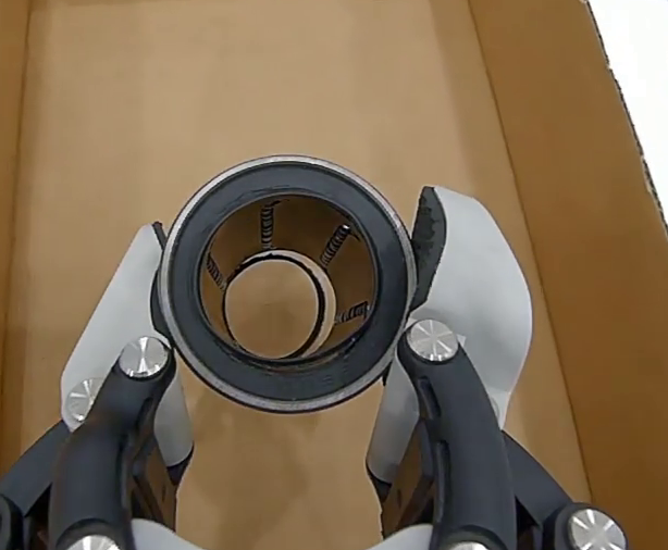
Q: Range to the black bearing located at (289, 382), in cm?
A: around 10.2 centimeters
Q: Let me check the distance from the spot at pixel (205, 446) to the black bearing located at (289, 382). Use cm.
A: around 9.6 centimeters
Q: Along the optical axis, what's the offset from the spot at pixel (190, 495) to the spot at pixel (424, 37), in cm?
A: around 5.6 centimeters
Q: Let me know the depth of the spot at pixel (205, 446). Use cm.
A: around 18.3 centimeters
Q: Report the depth value at the spot at pixel (358, 425). Use cm.
A: around 19.0 centimeters
Q: Is the spot at pixel (569, 198) less than 50 centimeters out from the lens? Answer yes or no.
A: yes
Q: what depth is the spot at pixel (289, 277) at
Use cm.
A: around 20.1 centimeters
